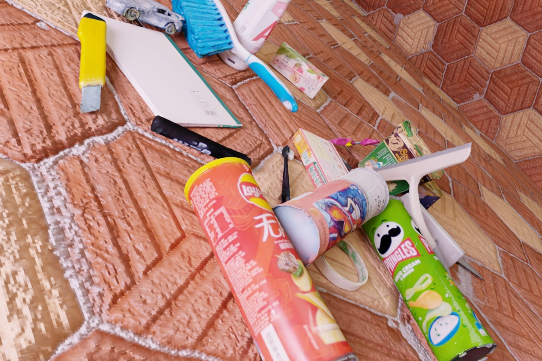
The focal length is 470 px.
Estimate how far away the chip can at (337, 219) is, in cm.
56.0
